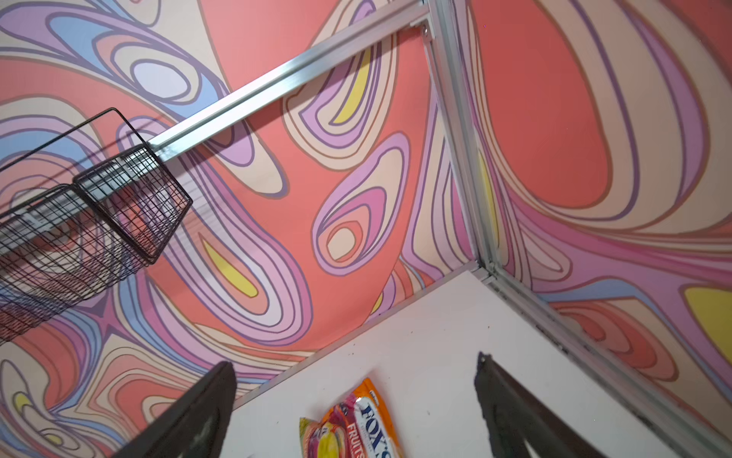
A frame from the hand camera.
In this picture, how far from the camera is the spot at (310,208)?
45.8 cm
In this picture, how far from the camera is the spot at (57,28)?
31.0 cm
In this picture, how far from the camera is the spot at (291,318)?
53.3 cm
